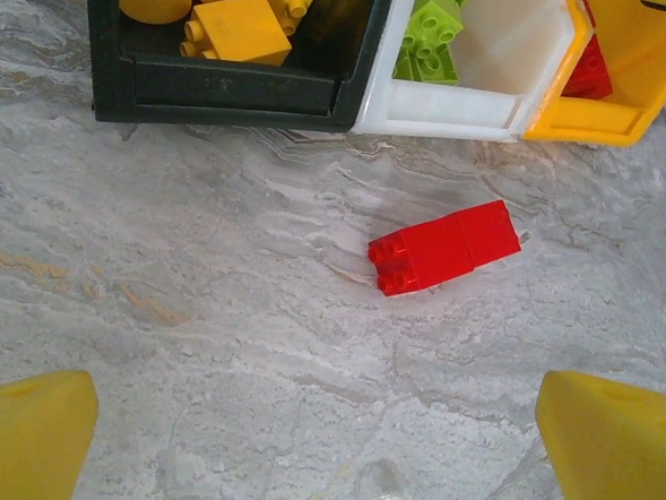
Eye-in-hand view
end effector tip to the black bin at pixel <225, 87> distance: 14.4 cm.
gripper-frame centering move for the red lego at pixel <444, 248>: Right by 6.7 cm and down by 3.6 cm.
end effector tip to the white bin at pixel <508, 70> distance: 25.3 cm.
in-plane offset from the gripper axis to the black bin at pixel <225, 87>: Left by 3.9 cm and up by 4.4 cm.
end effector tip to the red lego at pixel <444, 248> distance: 15.5 cm.
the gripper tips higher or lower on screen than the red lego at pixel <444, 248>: Lower.
